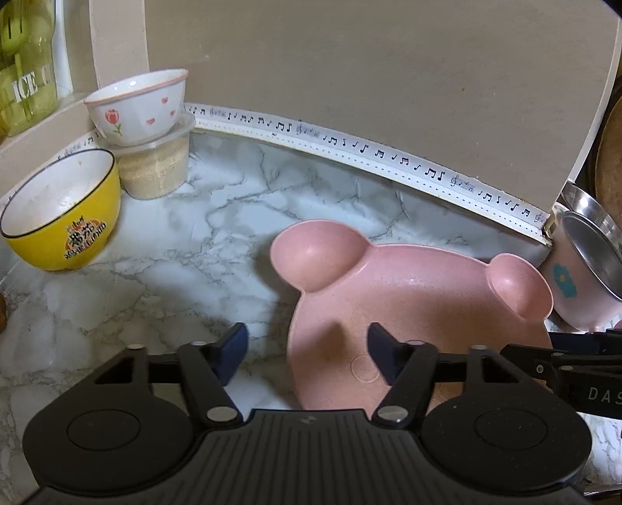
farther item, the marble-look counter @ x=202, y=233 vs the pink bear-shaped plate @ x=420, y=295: The marble-look counter.
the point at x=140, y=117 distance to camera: 20.7 centimeters.
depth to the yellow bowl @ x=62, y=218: 15.1 centimeters.
